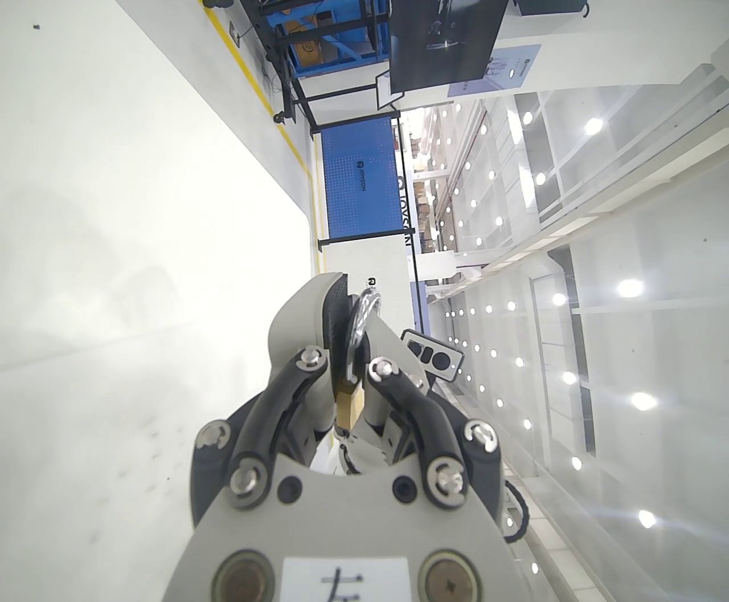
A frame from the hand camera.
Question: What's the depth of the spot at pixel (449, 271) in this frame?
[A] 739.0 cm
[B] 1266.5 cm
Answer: A

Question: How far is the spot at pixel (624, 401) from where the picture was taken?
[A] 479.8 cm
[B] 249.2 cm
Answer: A

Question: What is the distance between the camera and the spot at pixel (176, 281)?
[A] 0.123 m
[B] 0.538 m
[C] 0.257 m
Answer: C

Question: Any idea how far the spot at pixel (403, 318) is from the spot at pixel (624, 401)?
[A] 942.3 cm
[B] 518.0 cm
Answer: B

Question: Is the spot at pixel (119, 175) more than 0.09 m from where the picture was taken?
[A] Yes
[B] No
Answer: A

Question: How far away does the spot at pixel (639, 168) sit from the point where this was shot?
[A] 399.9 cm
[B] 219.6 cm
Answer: A

